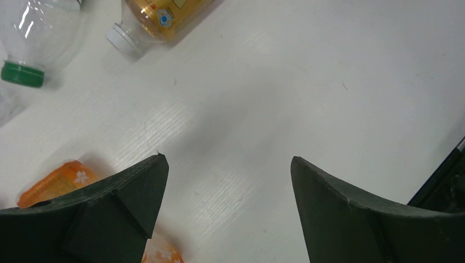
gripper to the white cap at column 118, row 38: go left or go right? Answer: Pretty sure it's left.
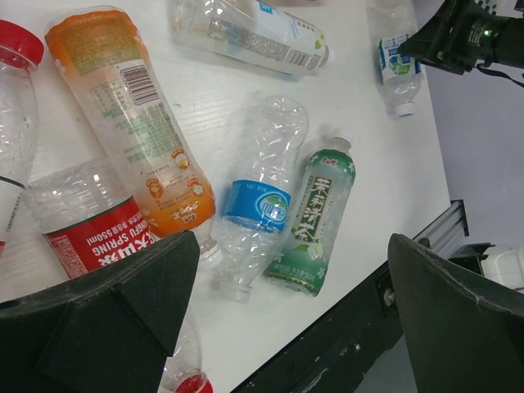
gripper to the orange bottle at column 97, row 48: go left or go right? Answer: Pretty sure it's left.
